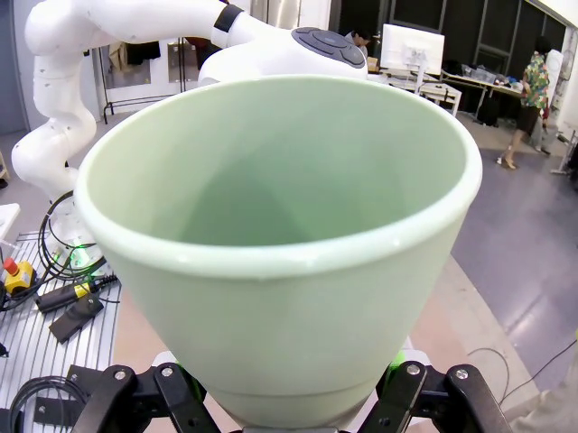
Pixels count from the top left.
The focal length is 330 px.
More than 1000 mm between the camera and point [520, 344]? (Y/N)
Y

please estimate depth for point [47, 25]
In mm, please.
343

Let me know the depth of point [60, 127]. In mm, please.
584

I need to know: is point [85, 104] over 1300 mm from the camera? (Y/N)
Y

